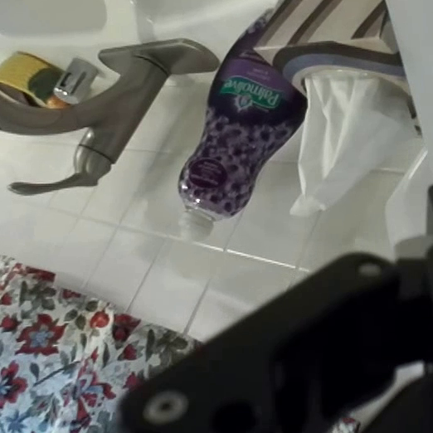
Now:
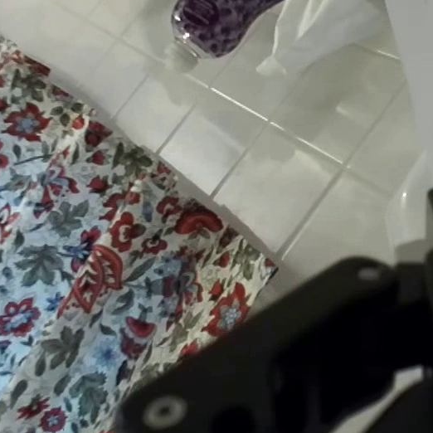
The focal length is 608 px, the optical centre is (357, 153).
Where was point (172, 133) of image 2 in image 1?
[195, 308]
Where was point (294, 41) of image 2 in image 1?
[324, 174]
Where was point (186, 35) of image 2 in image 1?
[196, 201]
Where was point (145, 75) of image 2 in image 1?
[153, 255]
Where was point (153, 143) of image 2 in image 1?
[177, 324]
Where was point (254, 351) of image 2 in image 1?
on the gripper
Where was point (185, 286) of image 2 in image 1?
out of view
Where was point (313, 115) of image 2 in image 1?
hidden
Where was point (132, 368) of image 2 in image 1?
out of view
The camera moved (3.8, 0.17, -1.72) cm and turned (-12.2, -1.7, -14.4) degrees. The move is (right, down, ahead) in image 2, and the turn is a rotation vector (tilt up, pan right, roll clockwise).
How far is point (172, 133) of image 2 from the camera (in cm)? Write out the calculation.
In image 1: (195, 308)
Lens distortion: small
Without the rotation = (195, 308) rotated by (12.2, 1.7, 14.4) degrees = (201, 135)
Shift in x = 201 - 172 = 29 px
Pixels from centre = 201 - 357 = -156 px
Depth = (focal length * move right - pixels from centre * move ahead) / shift = (608 * 3.8 - (-156) * (-1.72)) / 29 = (2310.4 - 268.32) / 29 = 2042.08 / 29 = 70.4 cm
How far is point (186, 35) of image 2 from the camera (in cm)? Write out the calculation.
In image 1: (196, 201)
Lens distortion: small
Without the rotation = (196, 201) rotated by (12.2, 1.7, 14.4) degrees = (223, 33)
Shift in x = 223 - 186 = 37 px
Pixels from centre = 223 - 357 = -134 px
Depth = (focal length * move right - pixels from centre * move ahead) / shift = (608 * 3.8 - (-134) * (-1.72)) / 37 = (2310.4 - 230.48) / 37 = 2079.92 / 37 = 56.2 cm
